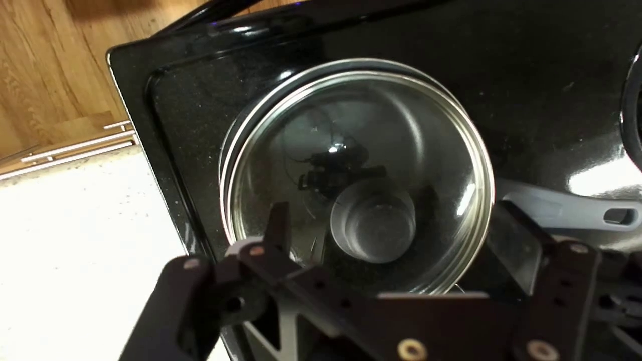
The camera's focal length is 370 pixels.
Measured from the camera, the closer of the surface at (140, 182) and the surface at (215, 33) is the surface at (215, 33).
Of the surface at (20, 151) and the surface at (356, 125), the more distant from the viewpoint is the surface at (20, 151).
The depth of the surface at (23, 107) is 43.6 inches.
